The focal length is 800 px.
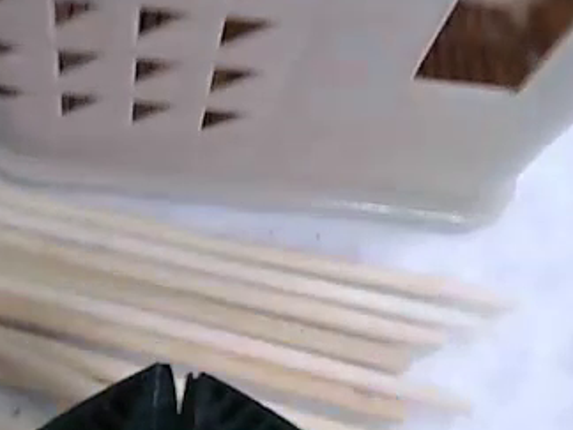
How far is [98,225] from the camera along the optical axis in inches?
7.84

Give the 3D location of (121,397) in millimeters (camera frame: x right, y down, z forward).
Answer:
(-26, 28, 121)

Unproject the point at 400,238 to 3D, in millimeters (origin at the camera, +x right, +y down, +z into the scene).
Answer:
(30, 6, 216)

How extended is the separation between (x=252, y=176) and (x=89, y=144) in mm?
42

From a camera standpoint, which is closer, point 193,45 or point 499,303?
point 193,45

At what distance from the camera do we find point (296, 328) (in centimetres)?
19.9

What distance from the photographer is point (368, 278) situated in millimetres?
208

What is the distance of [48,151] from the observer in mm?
195

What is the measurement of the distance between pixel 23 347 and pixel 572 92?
5.22 inches

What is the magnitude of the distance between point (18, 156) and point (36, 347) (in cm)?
5.0

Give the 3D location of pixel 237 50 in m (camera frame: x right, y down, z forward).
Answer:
(-0.010, -0.032, 0.157)

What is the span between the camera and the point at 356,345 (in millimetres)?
200

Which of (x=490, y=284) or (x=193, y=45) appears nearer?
(x=193, y=45)

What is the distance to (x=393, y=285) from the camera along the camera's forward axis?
0.683ft

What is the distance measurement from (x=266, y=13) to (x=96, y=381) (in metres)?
0.092

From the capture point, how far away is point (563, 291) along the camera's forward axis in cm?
22.1

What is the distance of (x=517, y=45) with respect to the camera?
166 millimetres

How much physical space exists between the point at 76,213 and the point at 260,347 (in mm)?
58

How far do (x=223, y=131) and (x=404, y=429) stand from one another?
0.084m

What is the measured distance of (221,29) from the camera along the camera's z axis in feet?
0.498
